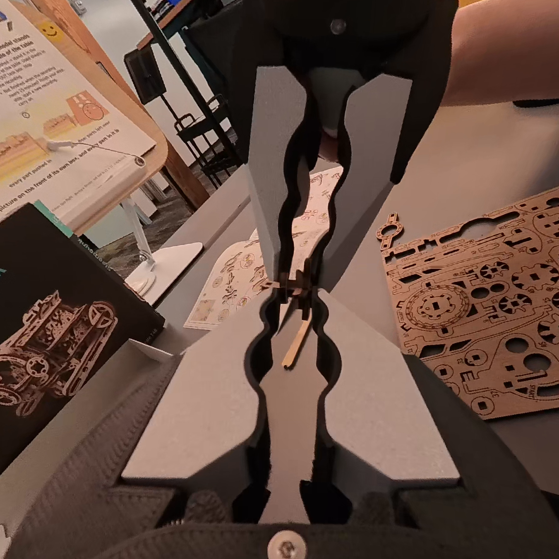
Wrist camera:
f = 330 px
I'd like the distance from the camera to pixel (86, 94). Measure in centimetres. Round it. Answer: 46 centimetres
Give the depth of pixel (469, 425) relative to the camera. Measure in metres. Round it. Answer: 0.07 metres
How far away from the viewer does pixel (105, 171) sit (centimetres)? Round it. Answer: 44 centimetres
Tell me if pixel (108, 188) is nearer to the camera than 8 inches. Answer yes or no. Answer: No
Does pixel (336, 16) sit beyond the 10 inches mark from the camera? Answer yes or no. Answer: No
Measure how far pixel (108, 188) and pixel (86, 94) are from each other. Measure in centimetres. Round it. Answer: 13 centimetres
